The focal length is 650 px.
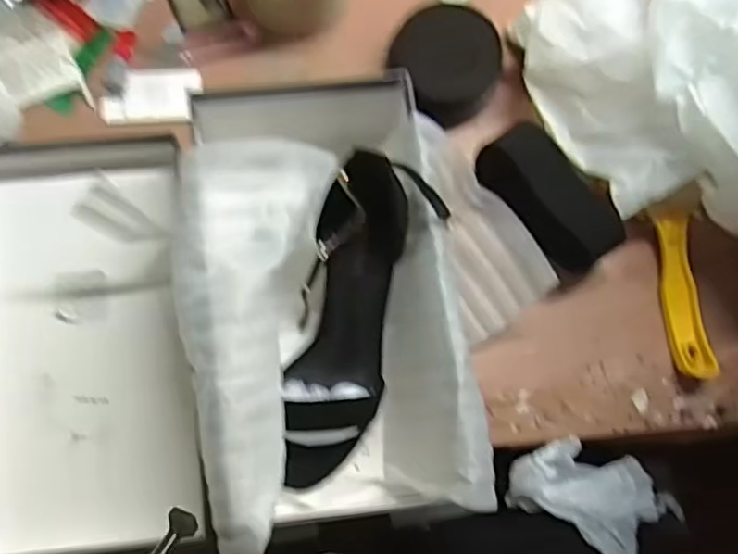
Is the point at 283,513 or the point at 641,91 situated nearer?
the point at 283,513

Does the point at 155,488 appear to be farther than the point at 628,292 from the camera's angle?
No

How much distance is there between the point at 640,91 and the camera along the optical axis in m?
0.51

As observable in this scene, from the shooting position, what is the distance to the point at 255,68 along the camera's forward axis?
563 mm

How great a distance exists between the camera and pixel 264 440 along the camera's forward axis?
0.40m

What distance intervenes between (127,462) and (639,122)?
46.3cm

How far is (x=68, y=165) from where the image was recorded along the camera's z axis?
20.34 inches

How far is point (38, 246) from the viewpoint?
49.7cm

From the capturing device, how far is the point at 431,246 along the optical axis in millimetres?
444

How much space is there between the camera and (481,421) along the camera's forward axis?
0.42 metres

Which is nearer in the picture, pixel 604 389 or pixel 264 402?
pixel 264 402

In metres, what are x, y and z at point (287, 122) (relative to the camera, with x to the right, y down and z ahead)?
(-0.067, -0.122, 0.538)

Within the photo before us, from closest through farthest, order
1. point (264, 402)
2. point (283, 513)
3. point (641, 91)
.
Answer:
point (264, 402) < point (283, 513) < point (641, 91)

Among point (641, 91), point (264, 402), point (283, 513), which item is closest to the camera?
point (264, 402)

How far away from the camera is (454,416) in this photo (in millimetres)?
416

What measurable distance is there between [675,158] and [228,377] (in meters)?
0.36

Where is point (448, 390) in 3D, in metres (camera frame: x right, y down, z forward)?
(0.051, 0.075, 0.424)

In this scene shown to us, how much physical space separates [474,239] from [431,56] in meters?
0.16

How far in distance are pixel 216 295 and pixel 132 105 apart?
0.698ft

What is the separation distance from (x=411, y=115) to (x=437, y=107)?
10.3 centimetres

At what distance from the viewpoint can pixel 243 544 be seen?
1.228ft

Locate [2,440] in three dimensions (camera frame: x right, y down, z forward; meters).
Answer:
(-0.269, 0.119, 0.451)

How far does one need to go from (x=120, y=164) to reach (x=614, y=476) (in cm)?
46.9
